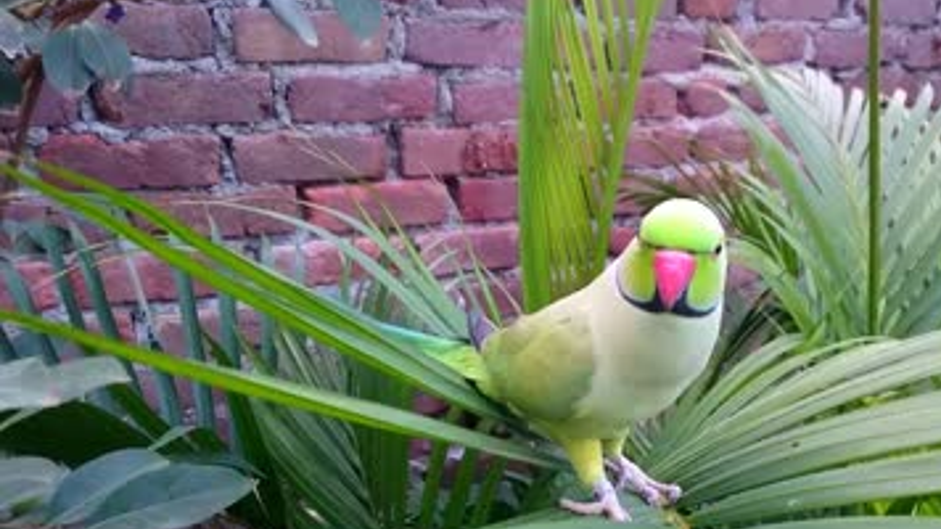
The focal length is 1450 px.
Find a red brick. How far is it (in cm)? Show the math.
Location: (138, 160)
Opposite edges: (40, 154), (218, 165)
Size in the image = sqrt((218 - 40)**2 + (165 - 154)**2) = 178 px
True size ~ 20.9 cm
Depth = focal length * true size / size in the image = 1450 * 20.9 / 178 = 170.3 cm
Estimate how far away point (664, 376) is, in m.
1.020
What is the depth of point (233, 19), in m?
1.752
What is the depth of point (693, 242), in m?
0.977
